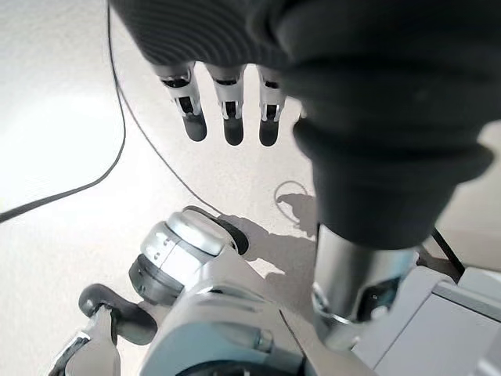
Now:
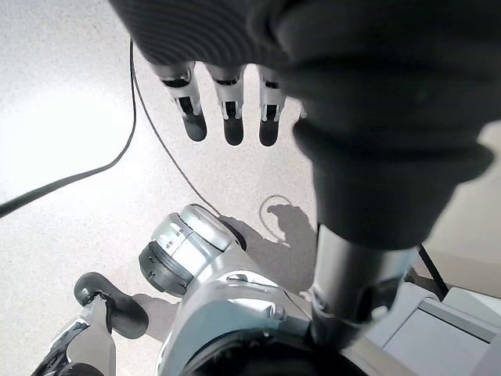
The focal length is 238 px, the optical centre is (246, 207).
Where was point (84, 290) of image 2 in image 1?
[88, 302]
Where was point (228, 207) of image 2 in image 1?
[226, 206]
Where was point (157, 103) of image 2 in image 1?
[144, 108]
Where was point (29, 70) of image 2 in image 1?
[10, 87]
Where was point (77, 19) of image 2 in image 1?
[52, 29]
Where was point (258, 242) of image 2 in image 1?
[262, 237]
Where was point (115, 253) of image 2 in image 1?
[116, 262]
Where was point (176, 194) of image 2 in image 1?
[171, 198]
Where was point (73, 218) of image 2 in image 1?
[71, 231]
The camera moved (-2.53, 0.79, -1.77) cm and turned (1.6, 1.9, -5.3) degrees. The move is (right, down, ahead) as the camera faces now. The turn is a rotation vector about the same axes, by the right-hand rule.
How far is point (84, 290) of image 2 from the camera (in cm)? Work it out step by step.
In image 1: (88, 302)
Lens distortion: small
With the camera's turn undone = (88, 302) rotated by (-1.6, -1.9, 5.3) degrees = (66, 296)
Disparity in x = 66 - 84 = -18 px
Pixels from centre = 66 - 246 = -180 px
Depth = (focal length * move right - pixels from centre * move ahead) / disparity = (238 * (-2.53) - (-180) * (-1.77)) / (-18) = (-602.14 - 318.6) / (-18) = -920.74 / (-18) = 51.2 cm
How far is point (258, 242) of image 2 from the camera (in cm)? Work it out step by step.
In image 1: (262, 237)
Lens distortion: small
With the camera's turn undone = (262, 237) rotated by (-1.6, -1.9, 5.3) degrees = (251, 245)
Disparity in x = 251 - 258 = -7 px, too small to triangulate
Depth by eye ≈ 69.6 cm
